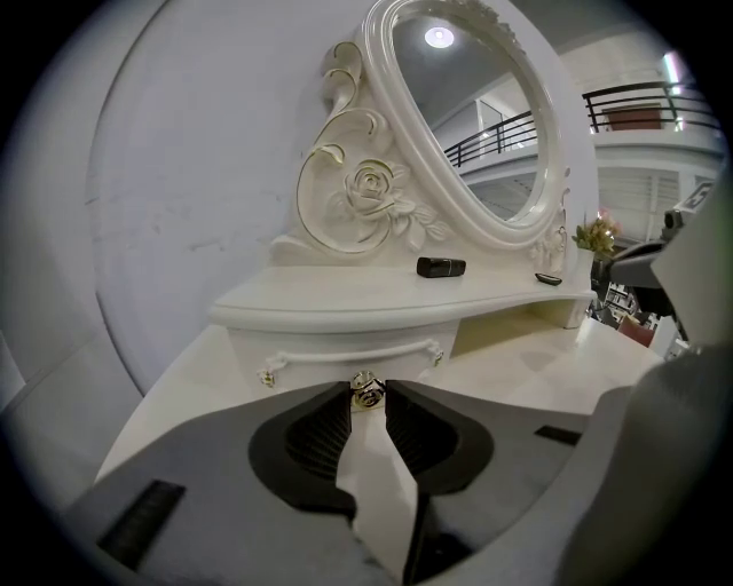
Q1. Which object, the spot at [316, 180] or the spot at [435, 362], has more distance to the camera?
A1. spot at [316, 180]

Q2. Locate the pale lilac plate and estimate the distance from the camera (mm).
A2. not in view

Q3. From the spot at [443, 316], how far is the little white drawer at pixel [345, 358]? Answer in mm. A rough figure will do. Leave out the unit.
A3. 71

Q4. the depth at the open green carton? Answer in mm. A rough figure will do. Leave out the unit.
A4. not visible

